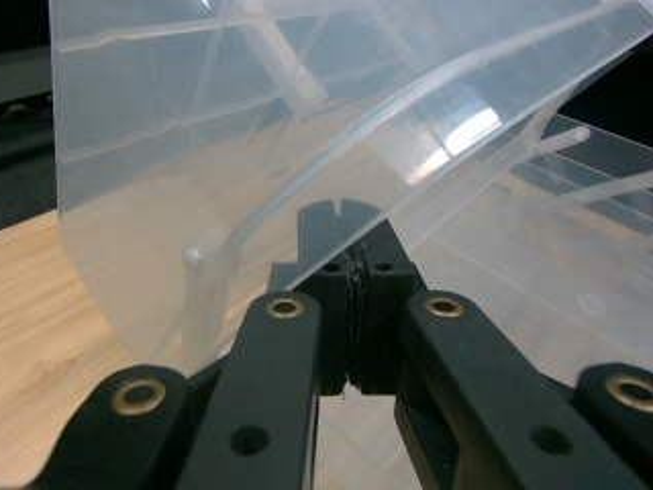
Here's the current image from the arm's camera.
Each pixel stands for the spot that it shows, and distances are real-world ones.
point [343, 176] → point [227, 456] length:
0.060 m
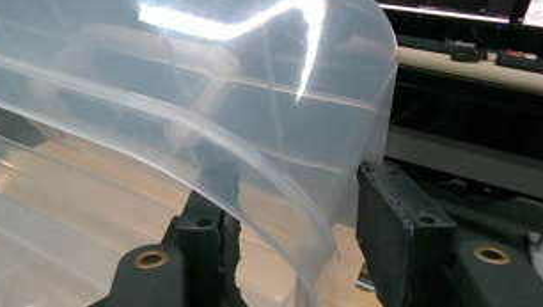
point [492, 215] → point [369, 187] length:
2.021 m
